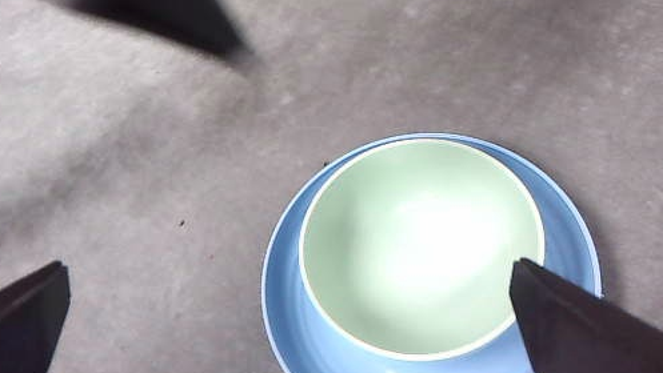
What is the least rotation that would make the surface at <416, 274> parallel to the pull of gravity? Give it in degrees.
87 degrees
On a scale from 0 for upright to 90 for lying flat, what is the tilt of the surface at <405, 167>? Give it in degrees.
27 degrees
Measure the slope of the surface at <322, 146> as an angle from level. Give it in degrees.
0 degrees
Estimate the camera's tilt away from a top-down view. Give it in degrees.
34 degrees
